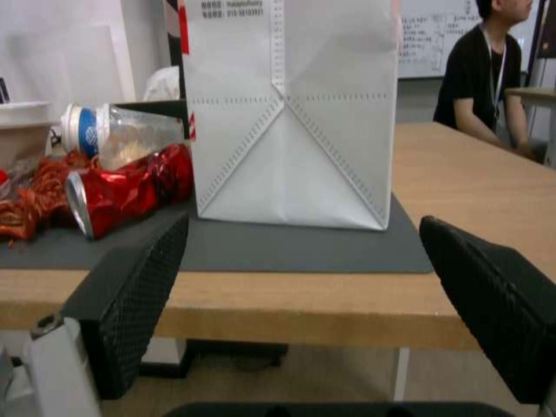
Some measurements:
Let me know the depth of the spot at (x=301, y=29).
242 millimetres or so.

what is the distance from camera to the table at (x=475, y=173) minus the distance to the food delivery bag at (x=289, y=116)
114 millimetres more distance.

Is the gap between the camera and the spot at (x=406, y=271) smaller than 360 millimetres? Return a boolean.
true

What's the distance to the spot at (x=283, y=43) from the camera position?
Roughly 249 millimetres.

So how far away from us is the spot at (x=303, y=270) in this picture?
About 207 millimetres.

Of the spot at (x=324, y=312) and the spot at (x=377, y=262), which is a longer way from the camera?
That would be the spot at (x=377, y=262).

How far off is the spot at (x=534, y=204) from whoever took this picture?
Roughly 289 millimetres.

